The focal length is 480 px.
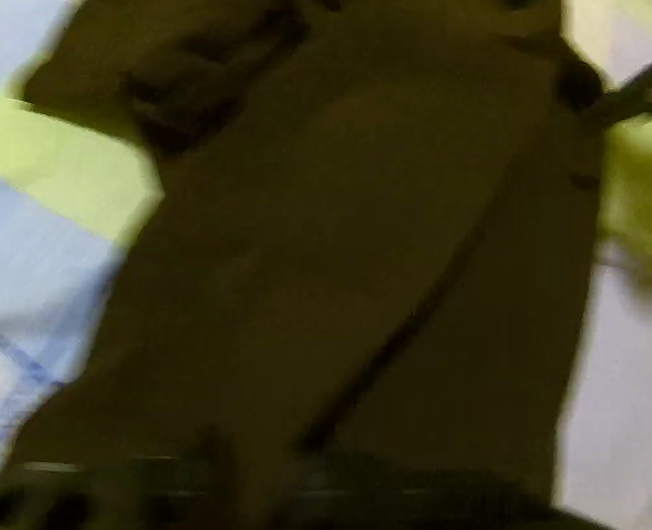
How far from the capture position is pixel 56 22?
25.6 centimetres

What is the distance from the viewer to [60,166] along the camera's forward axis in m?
0.21

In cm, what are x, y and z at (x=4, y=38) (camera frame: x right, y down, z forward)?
(-20.9, -16.7, 25.0)

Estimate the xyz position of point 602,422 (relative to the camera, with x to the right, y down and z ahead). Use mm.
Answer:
(127, 64, 182)

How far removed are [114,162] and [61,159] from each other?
2.9 cm

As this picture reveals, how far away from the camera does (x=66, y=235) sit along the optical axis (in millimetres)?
193

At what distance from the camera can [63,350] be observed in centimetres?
17.3

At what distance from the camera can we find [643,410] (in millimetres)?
184

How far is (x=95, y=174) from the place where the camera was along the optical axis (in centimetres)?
20.7

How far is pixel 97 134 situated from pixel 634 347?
0.28 meters

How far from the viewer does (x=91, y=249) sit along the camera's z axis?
192mm

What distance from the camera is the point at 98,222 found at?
19.7cm

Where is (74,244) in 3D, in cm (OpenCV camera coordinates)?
(-10.9, -1.2, 19.1)

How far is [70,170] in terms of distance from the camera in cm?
20.7

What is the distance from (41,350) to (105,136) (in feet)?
0.37
